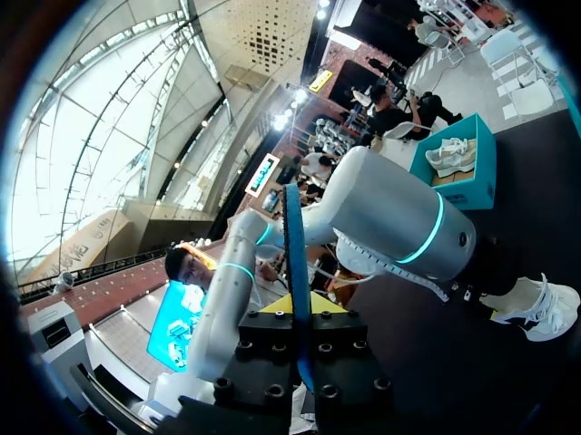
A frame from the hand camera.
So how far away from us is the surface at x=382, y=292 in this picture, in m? 0.7 metres
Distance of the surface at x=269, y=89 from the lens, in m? 5.4 metres
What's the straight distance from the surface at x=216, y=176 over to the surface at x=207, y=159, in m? 0.8 metres
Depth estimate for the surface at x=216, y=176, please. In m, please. 6.6 metres
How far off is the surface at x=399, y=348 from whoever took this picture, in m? 0.5 metres
